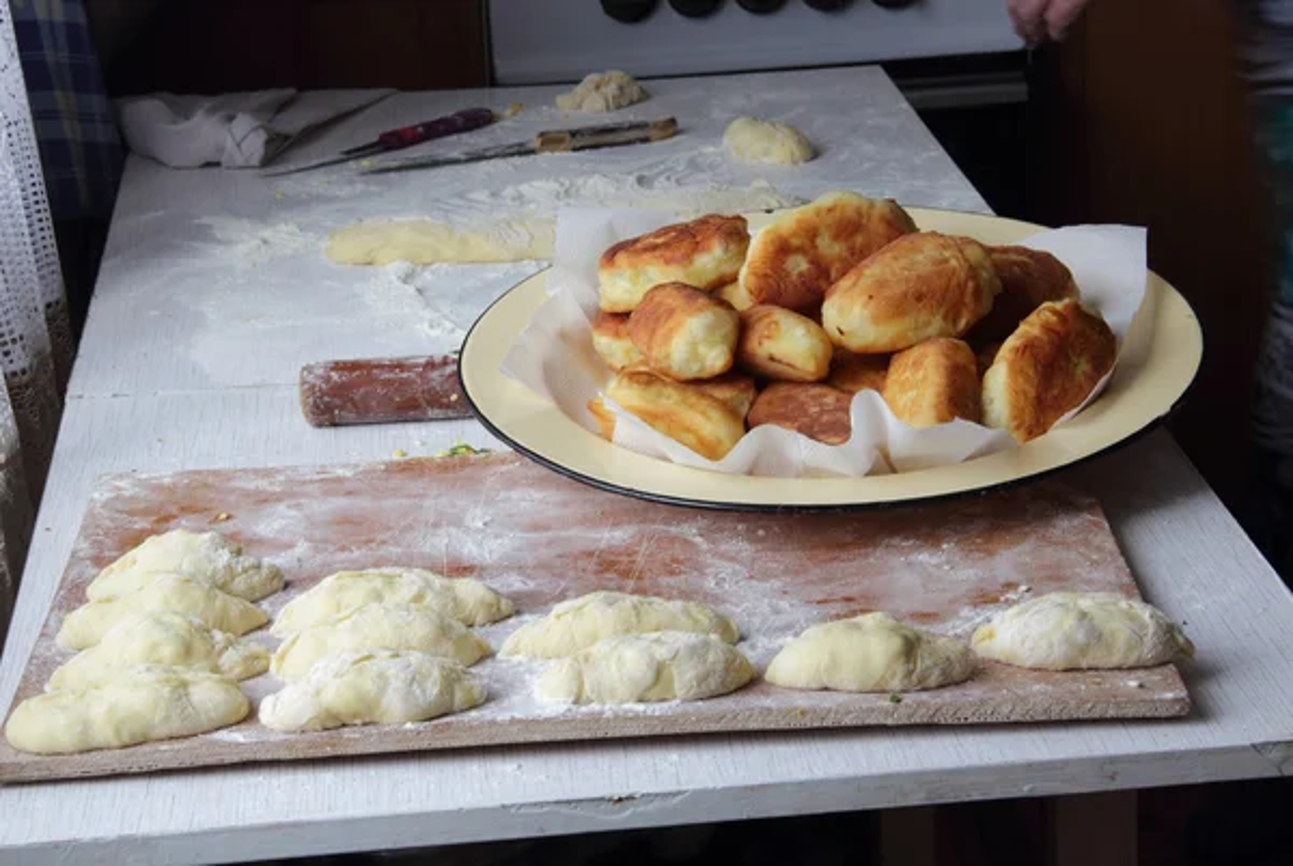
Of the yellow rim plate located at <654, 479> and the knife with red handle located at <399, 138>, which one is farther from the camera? The knife with red handle
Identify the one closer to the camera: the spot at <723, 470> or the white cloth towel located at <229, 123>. The spot at <723, 470>
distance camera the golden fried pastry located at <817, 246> 127.7 centimetres
